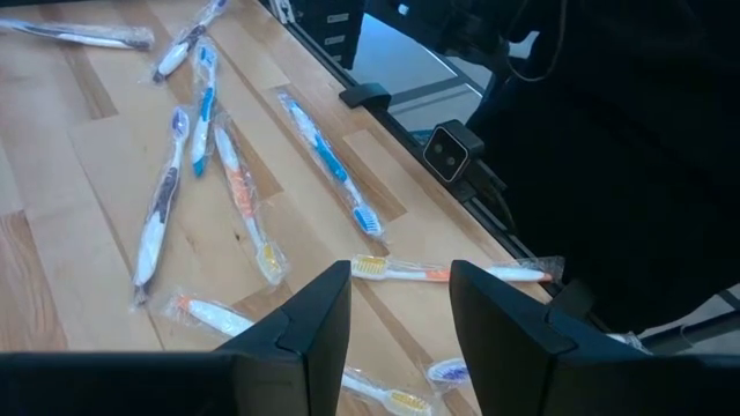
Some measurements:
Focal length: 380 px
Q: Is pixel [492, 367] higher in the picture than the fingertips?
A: No.
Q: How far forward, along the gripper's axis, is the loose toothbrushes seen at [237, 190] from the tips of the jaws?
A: Approx. 8.2 in.
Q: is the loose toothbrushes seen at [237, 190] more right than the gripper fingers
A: No.
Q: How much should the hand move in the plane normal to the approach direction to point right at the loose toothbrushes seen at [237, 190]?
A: Left 5.0 in; down 1.4 in.
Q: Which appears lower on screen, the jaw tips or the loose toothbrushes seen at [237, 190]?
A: The jaw tips.
